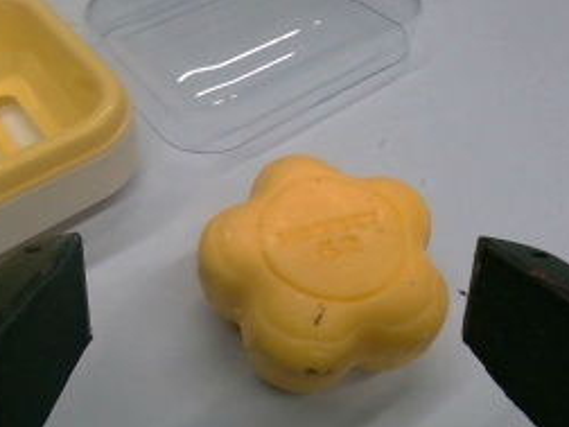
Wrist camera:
Does a 100 mm opening suffice to grasp the yellow flower-shaped soap bar seen at (x=319, y=274) across its width?
Yep
